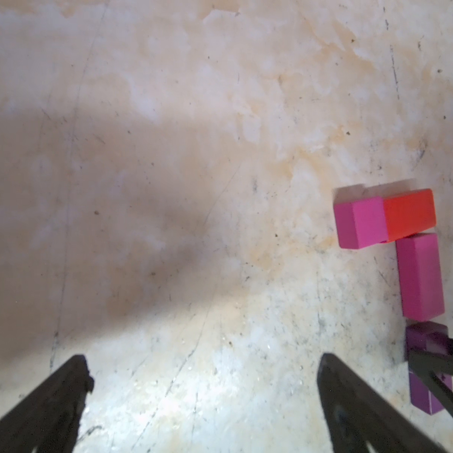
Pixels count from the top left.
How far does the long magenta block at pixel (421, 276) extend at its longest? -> About 63 mm.
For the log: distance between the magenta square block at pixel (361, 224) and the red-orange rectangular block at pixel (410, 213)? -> About 53 mm.
